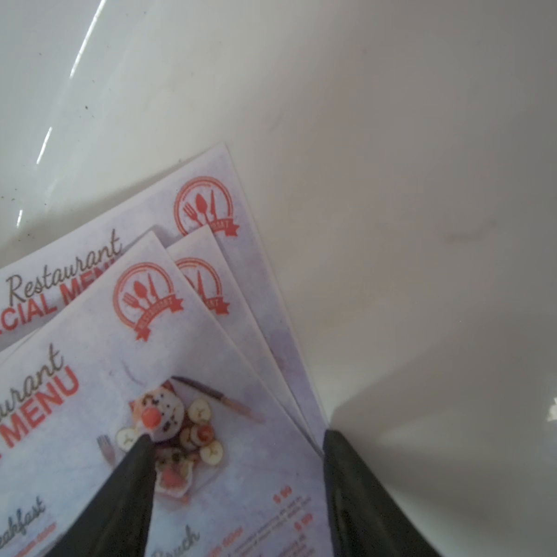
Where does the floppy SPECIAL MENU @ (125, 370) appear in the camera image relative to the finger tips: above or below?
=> above
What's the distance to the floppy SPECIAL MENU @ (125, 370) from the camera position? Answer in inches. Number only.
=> 4.0
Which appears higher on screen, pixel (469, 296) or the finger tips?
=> pixel (469, 296)
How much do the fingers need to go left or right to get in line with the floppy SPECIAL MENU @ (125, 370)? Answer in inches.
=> 1.5 left
